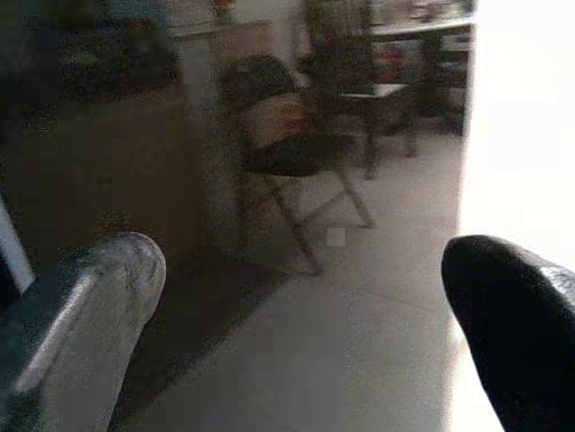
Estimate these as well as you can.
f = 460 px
how far apart point (52, 299) and point (547, 402)
Report lengths in inches. Answer in a sentence.

distance from point (52, 299) to point (547, 402) is roughly 3.0 inches

As seen in the photo, which lies farther from the camera: point (458, 258) or point (38, 287)? Answer in a sentence.

Comparing point (458, 258) with point (38, 287), the object at greater depth is point (458, 258).

What is the distance between the camera and point (108, 371)? Report lengths in inches. Answer in a sentence.

The camera sees point (108, 371) at a depth of 2.9 inches.

Judge whether point (52, 299) lies more than 1 inch away from the camera.

Yes

